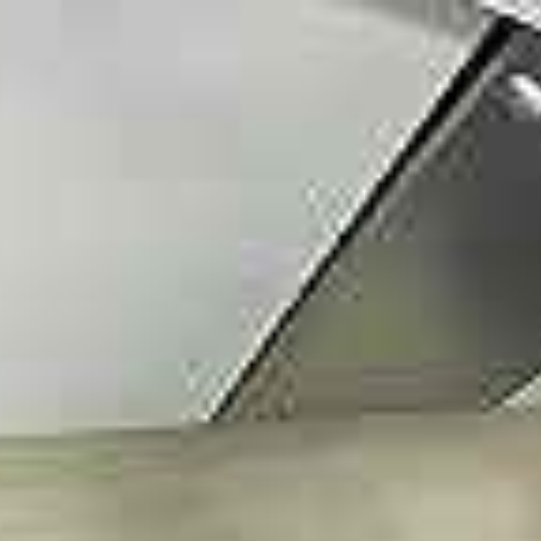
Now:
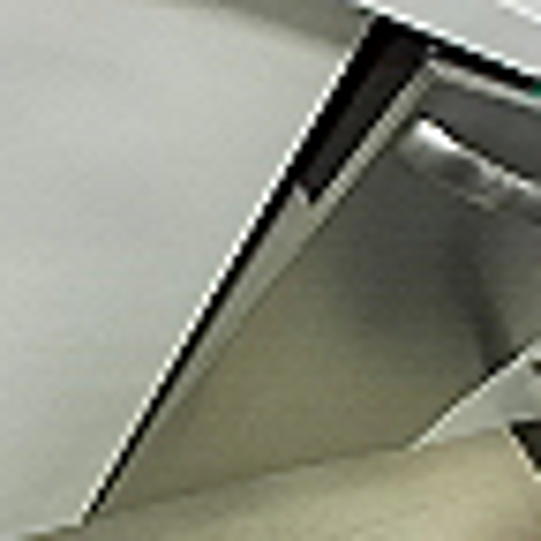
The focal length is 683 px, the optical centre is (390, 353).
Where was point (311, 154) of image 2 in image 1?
[438, 120]
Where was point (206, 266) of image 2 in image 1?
[336, 211]
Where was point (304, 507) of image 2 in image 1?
[395, 445]
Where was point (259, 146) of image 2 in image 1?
[390, 113]
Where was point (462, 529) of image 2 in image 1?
[540, 491]
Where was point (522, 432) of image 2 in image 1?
out of view
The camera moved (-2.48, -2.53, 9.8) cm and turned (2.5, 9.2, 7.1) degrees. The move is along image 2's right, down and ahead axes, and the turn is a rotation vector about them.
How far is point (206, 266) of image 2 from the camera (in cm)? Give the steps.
Same point in image 1: (336, 211)
Lens distortion: small
With the camera's turn undone = (336, 211) rotated by (-2.5, -9.2, -7.1) degrees = (209, 253)
Shift in y = 253 - 266 = -13 px
Pixels from centre = 253 - 353 = -100 px
Depth = (focal length * move down - pixels from centre * move ahead) / shift = (683 * (-2.53) - (-100) * 9.8) / (-13) = (-1727.99 - (-980)) / (-13) = -747.99 / (-13) = 57.5 cm
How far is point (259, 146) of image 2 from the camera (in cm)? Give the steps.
Same point in image 1: (390, 113)
Lens distortion: small
With the camera's turn undone = (390, 113) rotated by (-2.5, -9.2, -7.1) degrees = (252, 151)
Shift in x = 252 - 259 = -7 px, too small to triangulate
Estimated depth ≈ 49.5 cm
